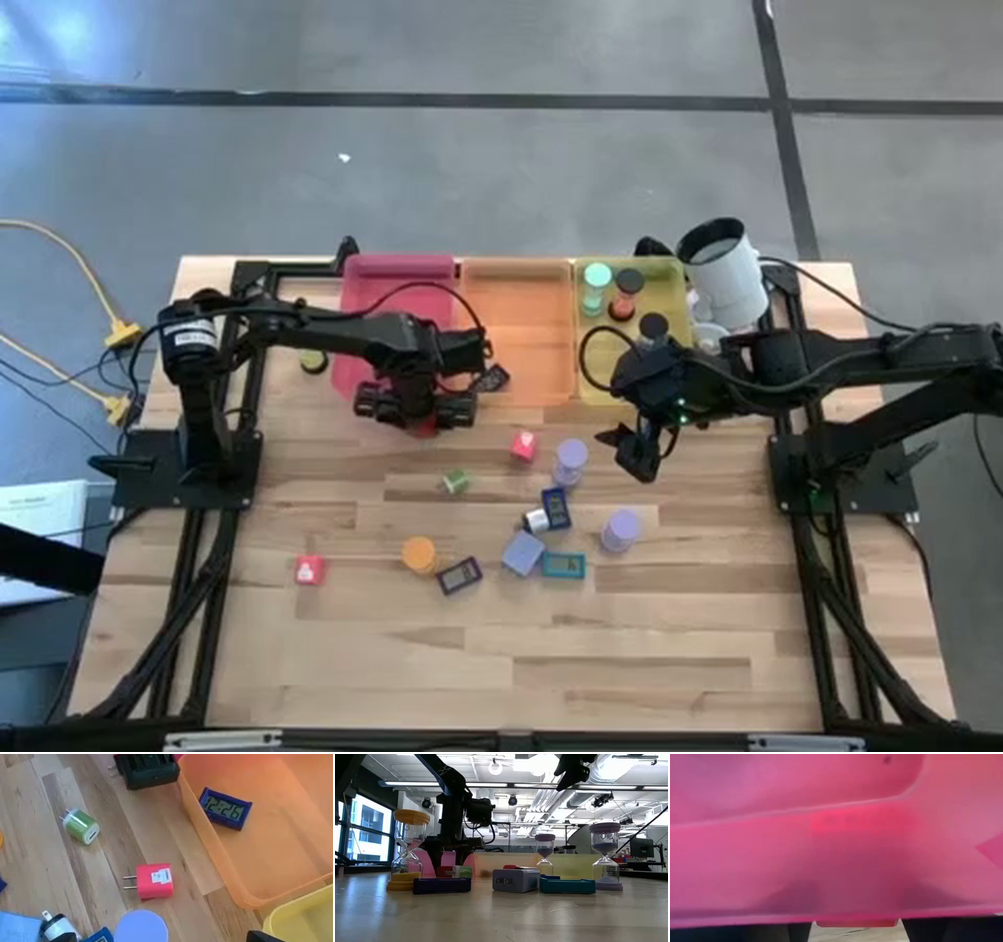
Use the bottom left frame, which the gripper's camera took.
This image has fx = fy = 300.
the green roll near x=80, y=827 measured width ... 31 millimetres
the lavender hourglass near x=141, y=939 range from camera ... 235 millimetres
object length the green roll near x=80, y=827 ... 45 millimetres
